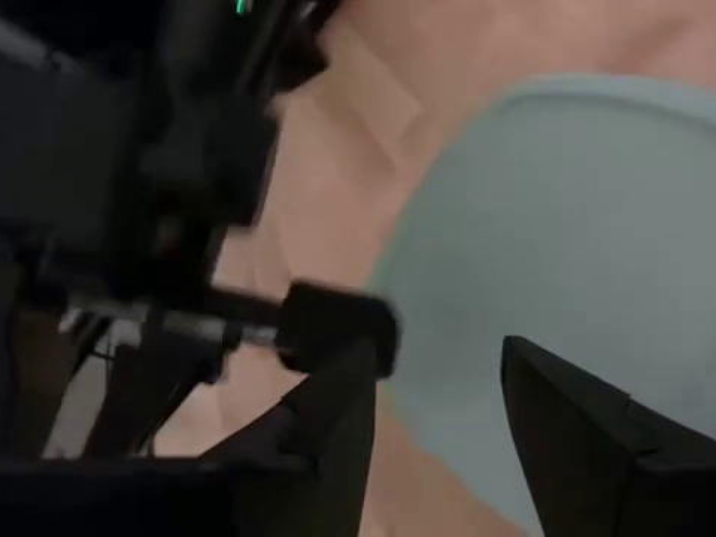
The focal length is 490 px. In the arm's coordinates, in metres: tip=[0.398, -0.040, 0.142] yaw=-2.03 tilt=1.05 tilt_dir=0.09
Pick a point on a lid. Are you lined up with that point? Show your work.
Lid: at (619, 254)
Where the gripper would land if lowered vertically: (648, 428)
Offset right in the picture ≈ 0.005 m, ignoring height (the point only appears left of the landing spot because of the viewpoint)
Offset up in the picture ≈ 0.080 m
Picture right, in the arm's axes = (cos(yaw), sin(yaw)) = (cos(-2.03), sin(-2.03)) = (-0.443, -0.896)
Picture up, in the arm's axes = (-sin(yaw), cos(yaw)) = (0.896, -0.443)
Move = offset right × picture right + offset up × picture up = 0.005 × (-0.443, -0.896) + 0.080 × (0.896, -0.443) = (0.069, -0.040) m
Goal = tip + move = (0.398, -0.040) + (0.069, -0.040) = (0.467, -0.080) m
Length of the move = √(0.069² + (-0.040)²) = 0.080 m
Lined up (within 0.02 m)? 0.080 ≥ 0.02, so no
